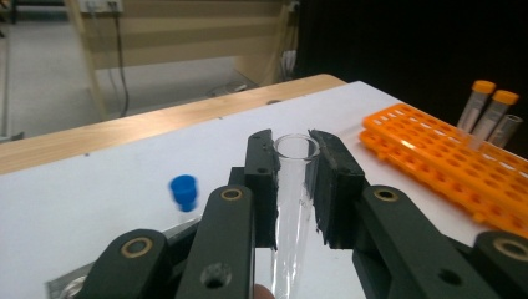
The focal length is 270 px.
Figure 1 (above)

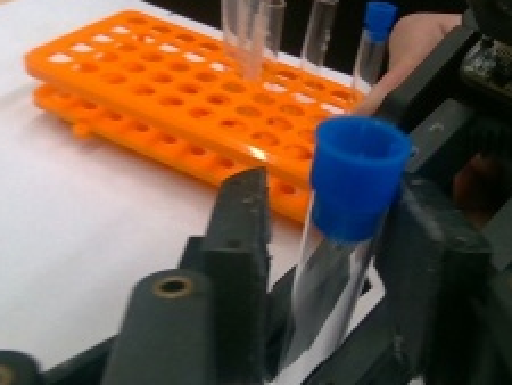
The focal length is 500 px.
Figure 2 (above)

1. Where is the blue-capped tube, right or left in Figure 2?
right
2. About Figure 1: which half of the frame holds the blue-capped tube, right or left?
left
